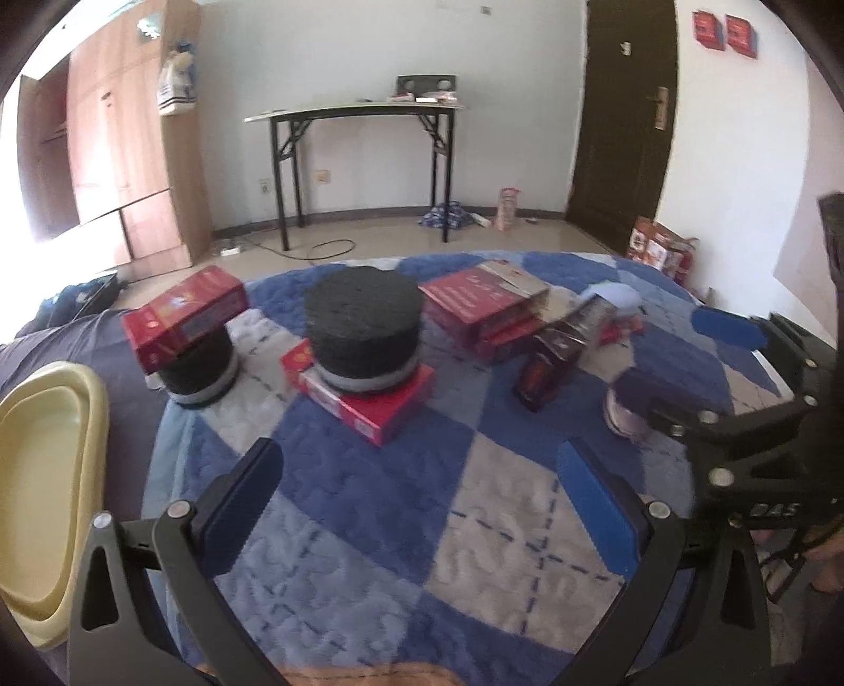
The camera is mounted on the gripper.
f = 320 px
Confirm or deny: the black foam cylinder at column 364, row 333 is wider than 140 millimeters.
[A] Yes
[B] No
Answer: [B]
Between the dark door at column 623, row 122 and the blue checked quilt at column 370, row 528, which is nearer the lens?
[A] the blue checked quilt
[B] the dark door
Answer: [A]
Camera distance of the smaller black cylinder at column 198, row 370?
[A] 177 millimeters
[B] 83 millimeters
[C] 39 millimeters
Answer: [A]
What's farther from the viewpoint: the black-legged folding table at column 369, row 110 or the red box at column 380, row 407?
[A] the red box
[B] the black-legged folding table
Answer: [B]
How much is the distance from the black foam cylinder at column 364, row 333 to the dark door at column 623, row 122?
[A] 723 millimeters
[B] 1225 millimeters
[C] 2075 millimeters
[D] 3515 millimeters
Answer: [C]
